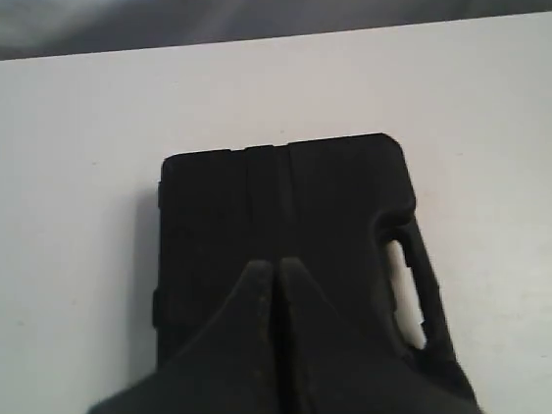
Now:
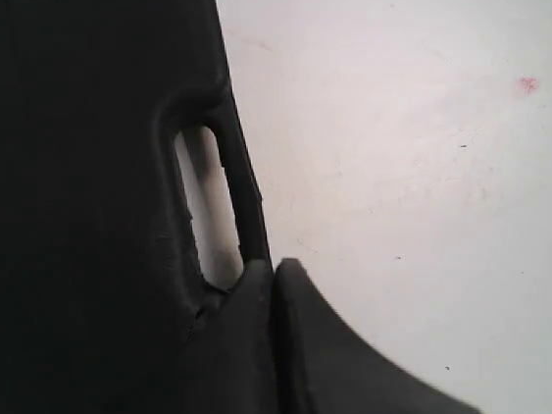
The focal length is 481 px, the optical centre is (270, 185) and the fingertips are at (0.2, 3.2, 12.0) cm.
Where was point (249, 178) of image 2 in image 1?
[430, 271]
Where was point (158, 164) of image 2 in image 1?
[374, 252]
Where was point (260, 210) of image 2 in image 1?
[438, 295]
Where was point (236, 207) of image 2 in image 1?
[420, 293]
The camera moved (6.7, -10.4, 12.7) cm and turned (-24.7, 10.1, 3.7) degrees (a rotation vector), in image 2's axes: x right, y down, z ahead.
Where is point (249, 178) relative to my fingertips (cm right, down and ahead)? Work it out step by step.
Same point in image 1: (430, 271)
Lens distortion: small
Corrected for the turn = (430, 271) rotated by (24.7, -10.1, -3.7) degrees = (340, 53)
Shift in y = 53 - 178 = -125 px
Pixels from centre = 53 - 185 = -132 px
Depth = (focal length * move down - pixels from centre * move ahead) / shift = (481 * (-10.4) - (-132) * 12.7) / (-125) = (-5002.4 - (-1676.4)) / (-125) = -3326 / (-125) = 26.6 cm
Right of the camera = (x - centre x) * depth / focal length = (249 - 270) * 26.6 / 481 = -1.2 cm
Down from the camera = (y - centre y) * depth / focal length = (178 - 185) * 26.6 / 481 = -0.4 cm
Offset = (right, down, depth) - fingertips = (-1.2, -0.4, 26.6) - (0.2, 3.2, 12.0) = (-1.4, -3.6, 14.6) cm
Would closing now pinch that exact spot? no
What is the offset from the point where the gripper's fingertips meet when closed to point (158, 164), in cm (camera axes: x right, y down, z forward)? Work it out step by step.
Same point in image 1: (374, 252)
Lens distortion: small
Corrected for the turn = (374, 252) rotated by (24.7, -10.1, -3.7) degrees = (286, 36)
Shift in x = 286 - 158 = 128 px
Pixels from centre = 286 - 270 = 16 px
Depth = (focal length * move right - pixels from centre * move ahead) / shift = (481 * 6.7 - 16 * 12.7) / 128 = (3222.7 - 203.2) / 128 = 3019.5 / 128 = 23.6 cm
Right of the camera = (x - centre x) * depth / focal length = (158 - 270) * 23.6 / 481 = -5.5 cm
Down from the camera = (y - centre y) * depth / focal length = (164 - 185) * 23.6 / 481 = -1.0 cm
Offset = (right, down, depth) - fingertips = (-5.5, -1.0, 23.6) - (0.2, 3.2, 12.0) = (-5.7, -4.2, 11.6) cm
Would closing now pinch that exact spot? no
